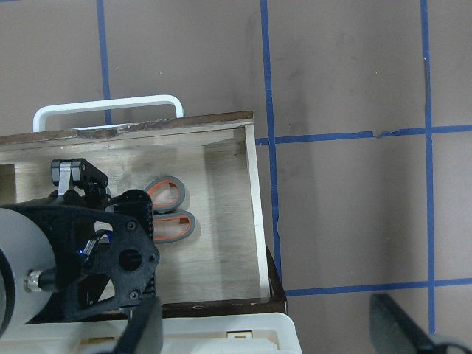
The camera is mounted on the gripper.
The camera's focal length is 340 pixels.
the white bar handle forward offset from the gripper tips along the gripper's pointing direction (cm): 23.8
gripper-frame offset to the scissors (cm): 10.0 left; 1.6 up; 25.9 forward
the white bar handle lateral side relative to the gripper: left
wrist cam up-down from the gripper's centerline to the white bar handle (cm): 11.2 up
